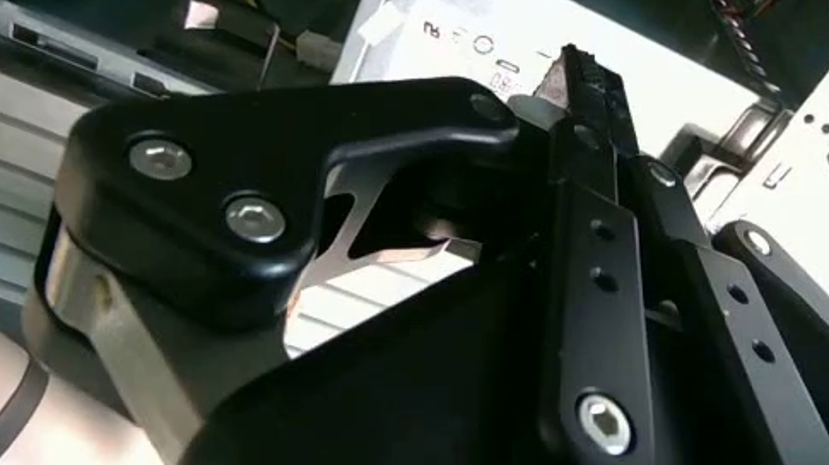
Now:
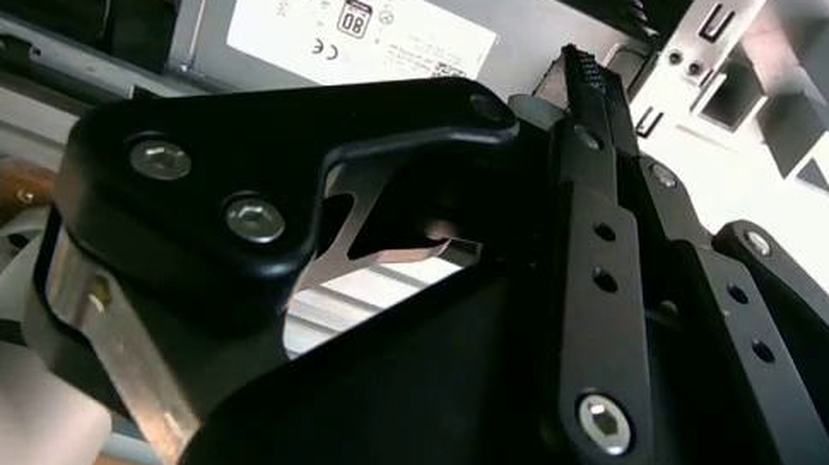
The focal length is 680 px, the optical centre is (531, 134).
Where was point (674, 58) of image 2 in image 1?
[808, 119]
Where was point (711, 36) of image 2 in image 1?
out of view
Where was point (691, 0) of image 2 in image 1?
out of view
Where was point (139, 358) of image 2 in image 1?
on the gripper
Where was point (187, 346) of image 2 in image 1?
on the gripper
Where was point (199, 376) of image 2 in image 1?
on the gripper
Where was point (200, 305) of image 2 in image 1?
on the gripper
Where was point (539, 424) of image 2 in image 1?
on the gripper
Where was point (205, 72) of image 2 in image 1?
hidden
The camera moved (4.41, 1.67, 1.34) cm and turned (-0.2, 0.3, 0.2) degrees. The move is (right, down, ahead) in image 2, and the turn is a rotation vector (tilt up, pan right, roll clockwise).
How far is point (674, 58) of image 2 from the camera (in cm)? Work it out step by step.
Match in image 1: (808, 119)
Lens distortion: small
Without the rotation = (808, 119) rotated by (0.2, -0.3, -0.2) degrees = (804, 116)
Parallax in x = 804 - 674 = 130 px
Pixels from centre = 804 - 531 = 273 px
Depth = (focal length × move right - pixels from centre × move ahead) / parallax = (680 × 4.41 - 273 × 1.34) / 130 = (2998.8 - 365.82) / 130 = 2632.98 / 130 = 20.3 cm
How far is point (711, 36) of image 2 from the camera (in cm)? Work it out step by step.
Match in image 1: out of view, so can't triangulate
Depth ≈ 19.6 cm
